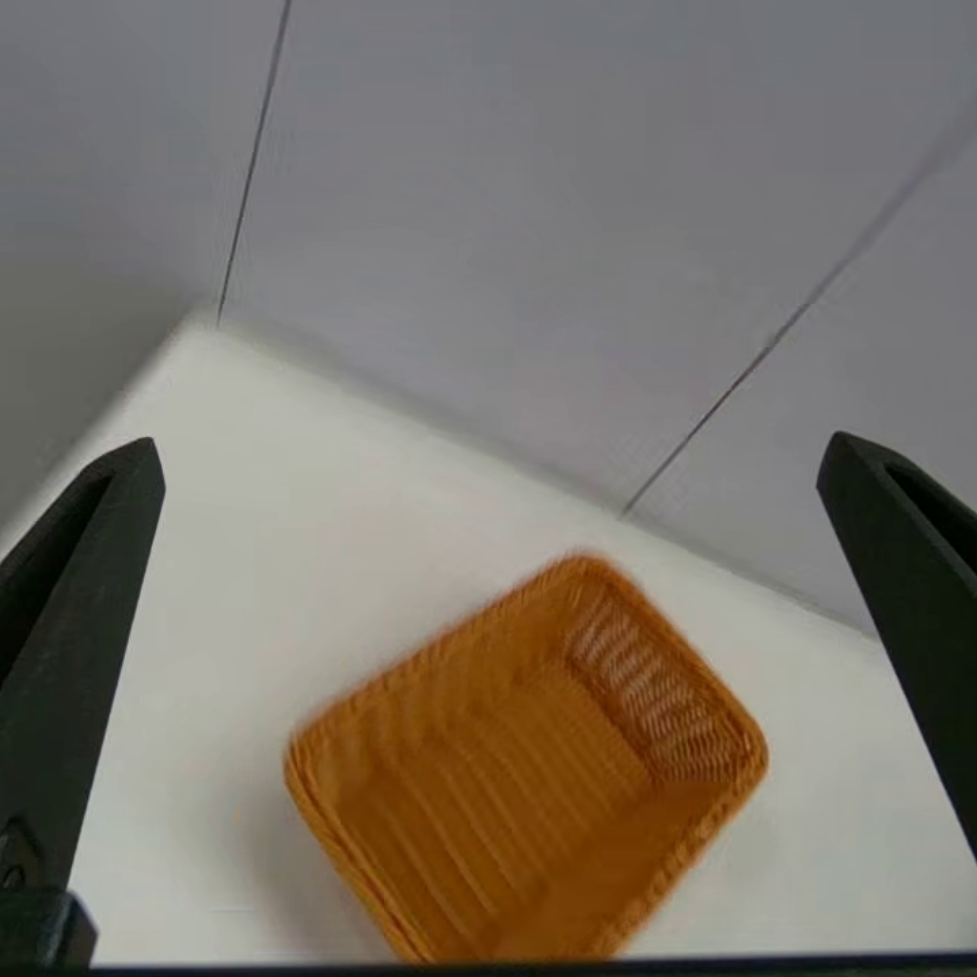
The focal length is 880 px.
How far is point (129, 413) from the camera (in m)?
0.667
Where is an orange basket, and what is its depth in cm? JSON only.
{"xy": [520, 782], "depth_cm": 60.1}
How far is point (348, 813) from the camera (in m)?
0.548
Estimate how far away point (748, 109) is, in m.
0.505
